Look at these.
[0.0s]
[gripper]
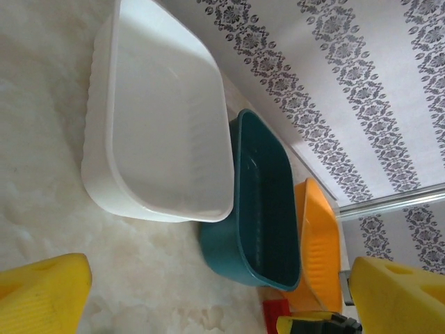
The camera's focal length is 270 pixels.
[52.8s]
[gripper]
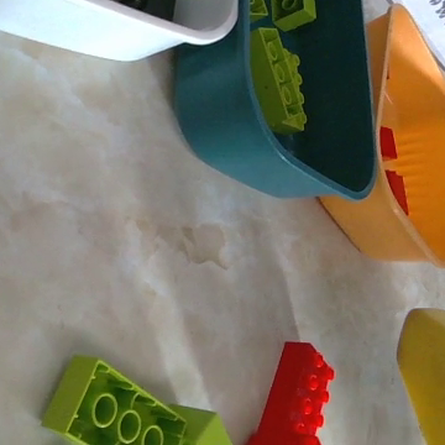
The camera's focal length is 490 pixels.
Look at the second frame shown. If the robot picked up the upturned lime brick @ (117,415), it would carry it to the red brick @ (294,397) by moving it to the right in the frame.
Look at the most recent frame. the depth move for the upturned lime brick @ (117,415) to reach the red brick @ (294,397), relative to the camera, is farther
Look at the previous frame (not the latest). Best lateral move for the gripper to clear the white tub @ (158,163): right.
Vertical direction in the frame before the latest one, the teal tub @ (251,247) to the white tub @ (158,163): up.
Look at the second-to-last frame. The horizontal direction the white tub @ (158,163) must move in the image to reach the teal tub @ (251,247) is right.
